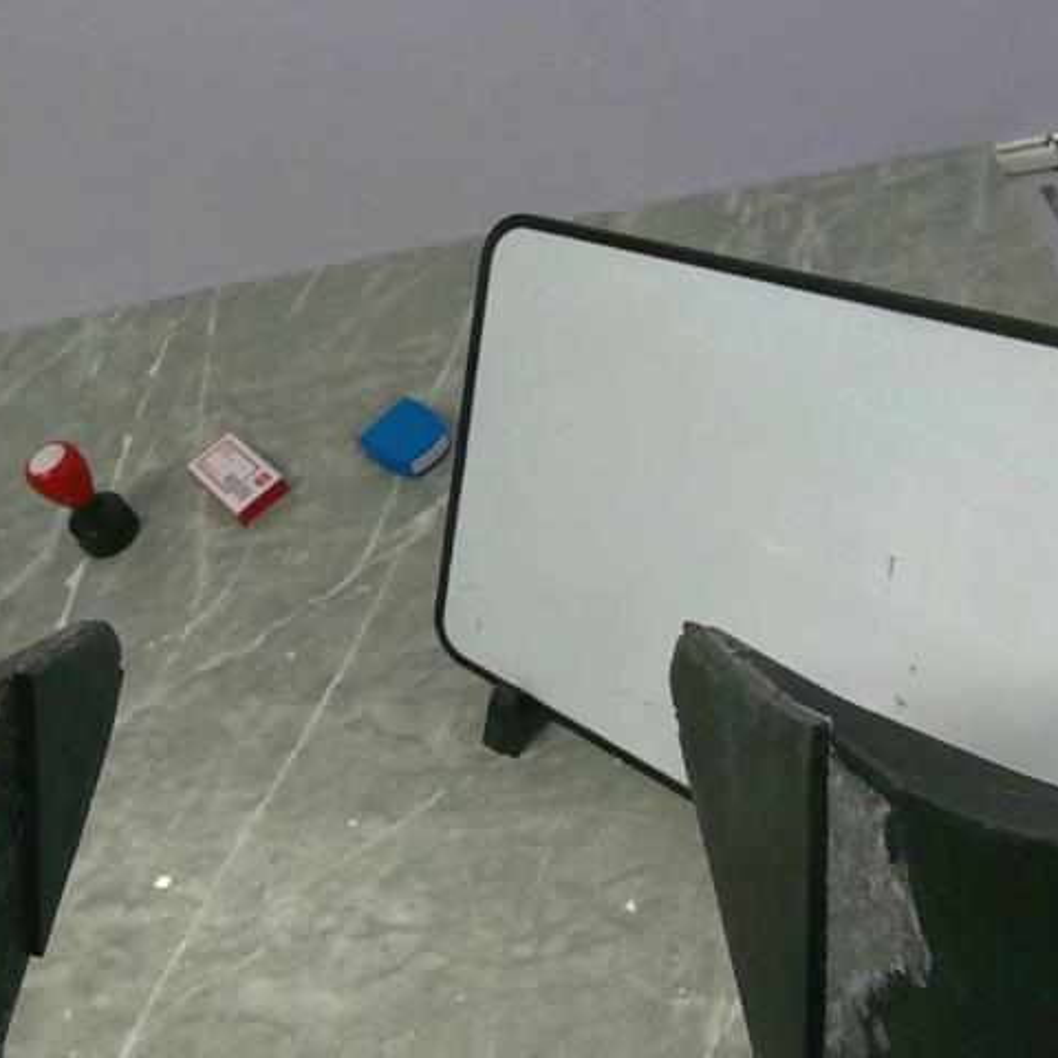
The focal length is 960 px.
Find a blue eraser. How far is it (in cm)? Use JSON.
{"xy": [404, 439], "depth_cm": 57.7}
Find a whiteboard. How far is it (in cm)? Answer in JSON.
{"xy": [1008, 523], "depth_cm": 28.8}
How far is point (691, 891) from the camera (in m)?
0.39
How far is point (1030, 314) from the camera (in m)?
0.53
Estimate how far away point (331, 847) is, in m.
0.45
